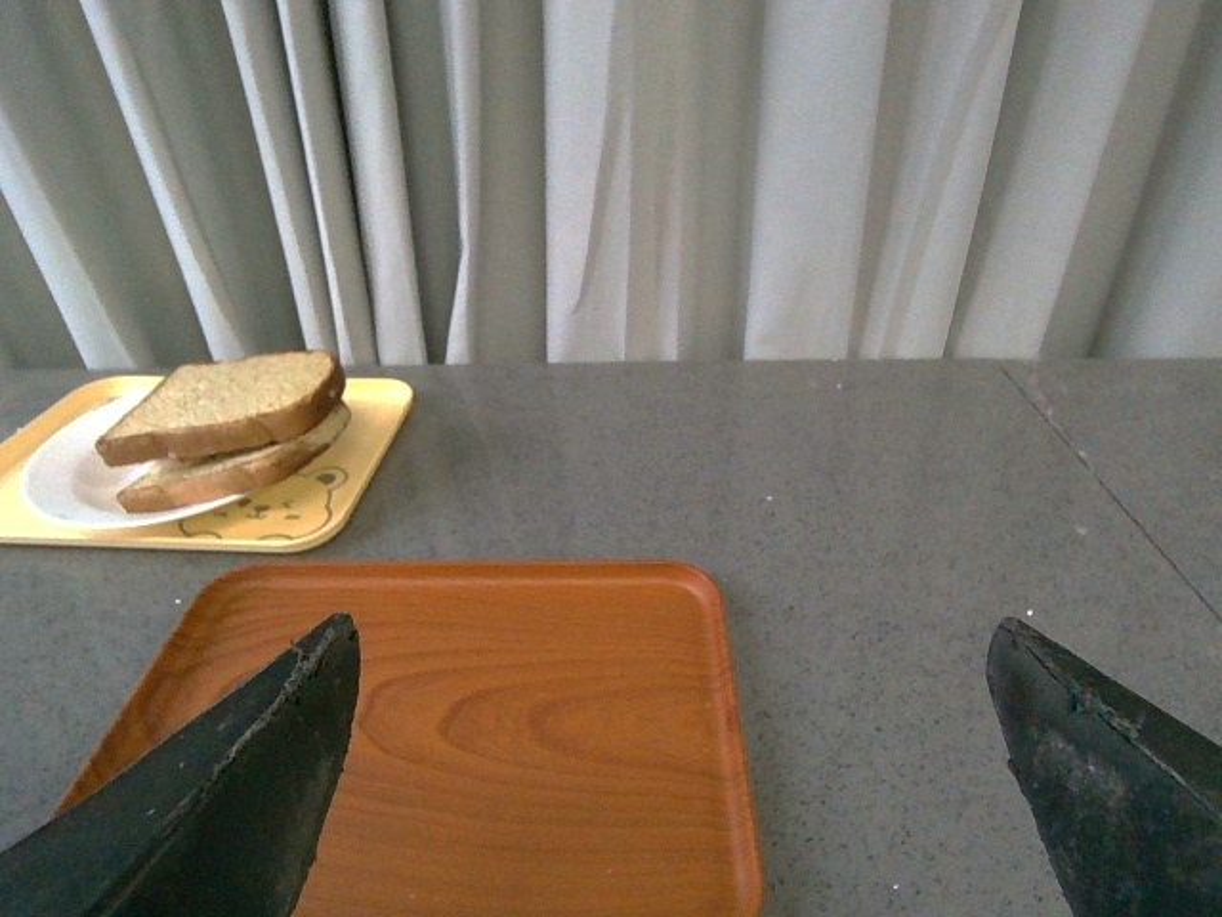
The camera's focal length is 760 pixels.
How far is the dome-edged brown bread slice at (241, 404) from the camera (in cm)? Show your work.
Physical size ~ 14.8 cm
Opposite edges: (119, 421), (343, 391)
Size in the image = sqrt((343 - 119)**2 + (421 - 391)**2) = 226 px
Distance from the camera = focal length * physical size / size in the image = 760 * 14.8 / 226 = 49.8 cm
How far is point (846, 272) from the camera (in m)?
0.635
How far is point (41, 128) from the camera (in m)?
0.612
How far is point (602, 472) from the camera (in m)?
0.557
